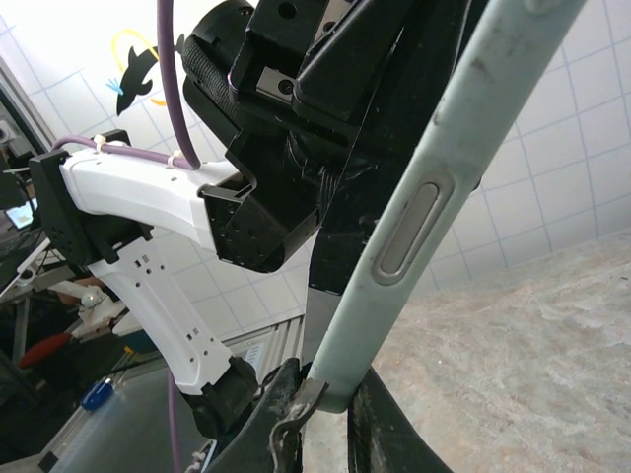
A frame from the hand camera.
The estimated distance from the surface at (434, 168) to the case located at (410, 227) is 0.4 inches.
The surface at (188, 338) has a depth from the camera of 17.9 inches.
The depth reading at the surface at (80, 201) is 13.7 inches.
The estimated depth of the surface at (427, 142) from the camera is 2.1 inches.
